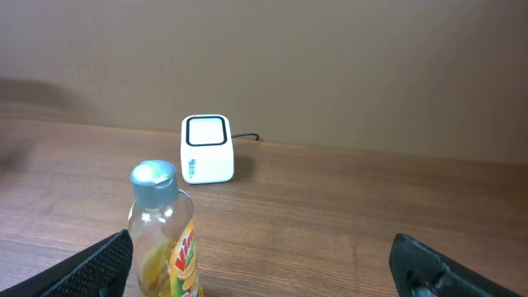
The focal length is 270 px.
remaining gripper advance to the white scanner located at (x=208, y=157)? 33.3 cm
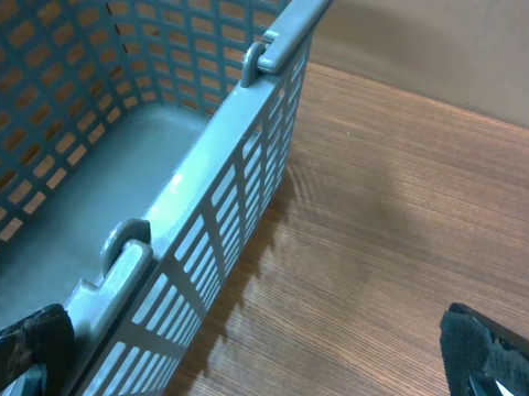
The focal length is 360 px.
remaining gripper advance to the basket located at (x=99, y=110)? 36.5 cm
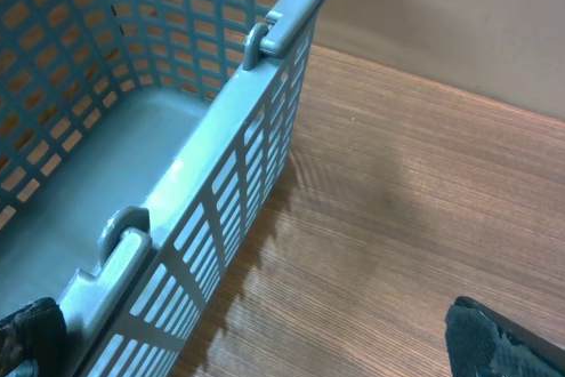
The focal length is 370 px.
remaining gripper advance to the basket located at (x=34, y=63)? 30.1 cm
